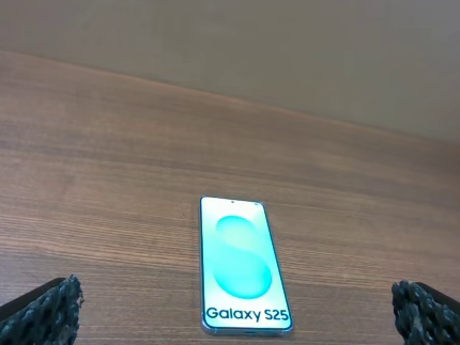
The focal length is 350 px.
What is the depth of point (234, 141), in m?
0.48
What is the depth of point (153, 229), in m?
0.32
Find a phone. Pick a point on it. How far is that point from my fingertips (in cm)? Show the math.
Where the fingertips would meet: at (240, 298), depth ~ 9.5 cm
Phone: at (246, 308), depth ~ 26.8 cm
Forward = object depth - fingertip depth = 26.8 - 9.5 = 17.3 cm
Right of the fingertips ~ 0.3 cm
Down from the fingertips ~ 6.8 cm
Straight-line distance = sqrt(forward**2 + right**2 + down**2) = sqrt(17.3**2 + 0.3**2 + 6.8**2) = 18.6 cm
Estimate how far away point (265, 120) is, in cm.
56.6
